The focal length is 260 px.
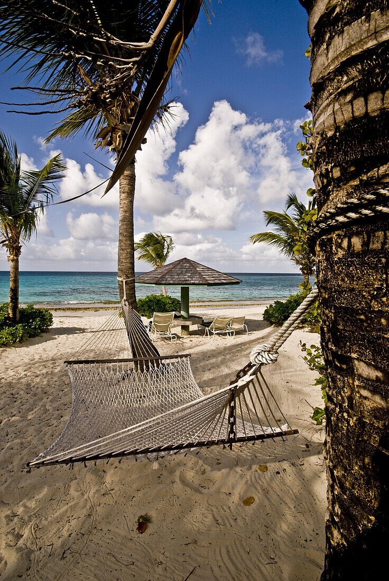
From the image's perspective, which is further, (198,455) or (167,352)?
(167,352)

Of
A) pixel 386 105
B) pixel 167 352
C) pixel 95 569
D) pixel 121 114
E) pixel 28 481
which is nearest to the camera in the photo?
pixel 386 105

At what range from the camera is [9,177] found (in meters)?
6.05

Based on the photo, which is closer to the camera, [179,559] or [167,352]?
[179,559]

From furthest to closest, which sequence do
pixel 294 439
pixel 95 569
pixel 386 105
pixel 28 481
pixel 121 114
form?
pixel 121 114, pixel 294 439, pixel 28 481, pixel 95 569, pixel 386 105

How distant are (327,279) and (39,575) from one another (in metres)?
2.14

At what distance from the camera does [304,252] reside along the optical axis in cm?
205

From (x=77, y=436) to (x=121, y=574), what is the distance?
1007 mm

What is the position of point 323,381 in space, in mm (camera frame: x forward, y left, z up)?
(2137, -1043, -739)

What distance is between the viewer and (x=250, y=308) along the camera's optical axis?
55.8 ft

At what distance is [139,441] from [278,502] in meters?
1.07

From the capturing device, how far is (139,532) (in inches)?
66.1

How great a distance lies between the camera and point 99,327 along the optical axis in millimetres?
8414

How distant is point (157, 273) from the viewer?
7398 millimetres

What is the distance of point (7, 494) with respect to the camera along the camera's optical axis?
6.48 ft

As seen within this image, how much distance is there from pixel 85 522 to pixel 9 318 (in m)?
6.11

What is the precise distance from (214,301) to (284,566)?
918 inches

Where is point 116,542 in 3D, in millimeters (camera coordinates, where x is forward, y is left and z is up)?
(1619, 479, -1550)

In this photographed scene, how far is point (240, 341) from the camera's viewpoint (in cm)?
640

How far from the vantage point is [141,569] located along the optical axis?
1476mm

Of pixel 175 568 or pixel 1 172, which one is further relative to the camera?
pixel 1 172

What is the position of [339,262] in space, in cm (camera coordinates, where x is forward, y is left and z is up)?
(72, -40, 8)

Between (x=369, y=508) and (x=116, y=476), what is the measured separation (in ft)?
6.68
